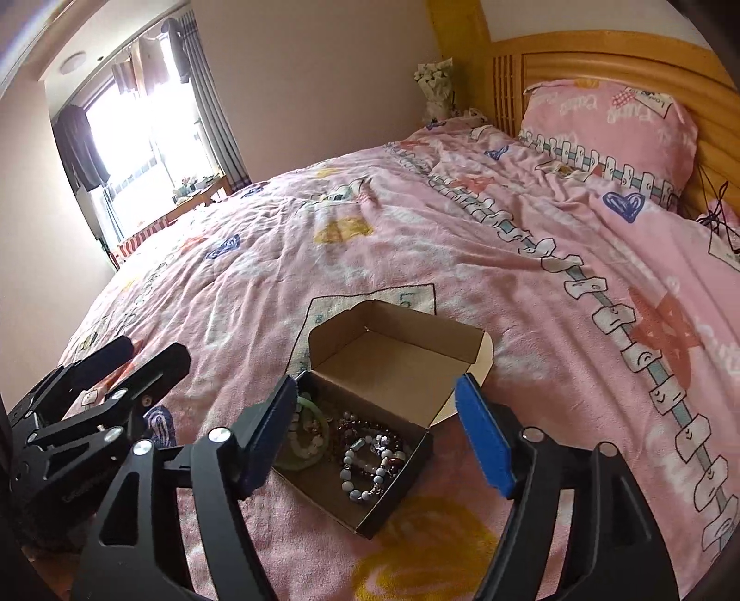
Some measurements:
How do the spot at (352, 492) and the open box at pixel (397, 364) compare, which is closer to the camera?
spot at (352, 492)
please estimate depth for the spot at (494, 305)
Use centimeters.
32.9
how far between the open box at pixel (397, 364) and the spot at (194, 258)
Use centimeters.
70.4
